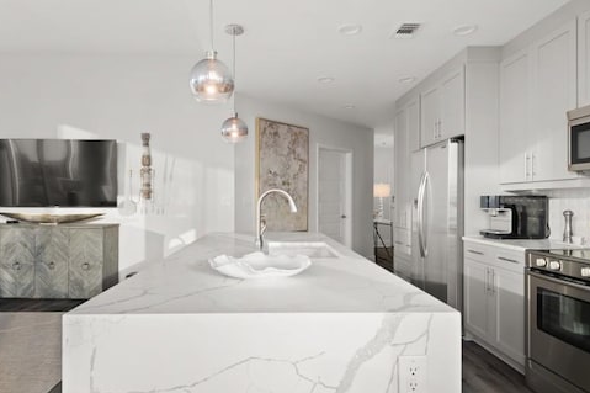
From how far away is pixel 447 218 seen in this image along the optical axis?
4108 millimetres

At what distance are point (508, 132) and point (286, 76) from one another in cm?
242

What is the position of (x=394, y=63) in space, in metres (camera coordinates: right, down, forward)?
(1.02, -1.37, 4.50)

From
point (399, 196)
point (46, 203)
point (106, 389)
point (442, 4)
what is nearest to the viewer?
point (106, 389)

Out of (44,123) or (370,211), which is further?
(370,211)

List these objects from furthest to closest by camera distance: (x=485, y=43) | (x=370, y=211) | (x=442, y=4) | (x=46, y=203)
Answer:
(x=370, y=211) → (x=46, y=203) → (x=485, y=43) → (x=442, y=4)

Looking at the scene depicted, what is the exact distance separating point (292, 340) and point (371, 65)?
398 cm

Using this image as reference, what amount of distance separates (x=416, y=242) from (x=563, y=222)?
1.67m

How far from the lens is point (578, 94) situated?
2960 millimetres

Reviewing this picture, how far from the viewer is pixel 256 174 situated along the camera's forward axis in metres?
5.93

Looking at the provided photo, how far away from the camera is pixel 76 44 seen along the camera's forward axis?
422 centimetres

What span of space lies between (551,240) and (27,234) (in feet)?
15.8

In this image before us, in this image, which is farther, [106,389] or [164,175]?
[164,175]

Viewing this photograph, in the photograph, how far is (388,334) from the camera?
1127 millimetres

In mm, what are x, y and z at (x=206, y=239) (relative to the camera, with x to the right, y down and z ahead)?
(-667, 323, 3157)

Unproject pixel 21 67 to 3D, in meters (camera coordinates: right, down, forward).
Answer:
(-3.07, -1.45, 4.63)

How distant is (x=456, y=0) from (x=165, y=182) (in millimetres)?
3307

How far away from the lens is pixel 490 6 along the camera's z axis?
3.21 m

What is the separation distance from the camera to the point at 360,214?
7820 mm

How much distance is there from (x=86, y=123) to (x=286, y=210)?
10.1ft

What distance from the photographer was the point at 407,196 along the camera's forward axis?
5.59 m

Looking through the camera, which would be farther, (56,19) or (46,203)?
(46,203)

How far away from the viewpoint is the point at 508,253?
3093mm
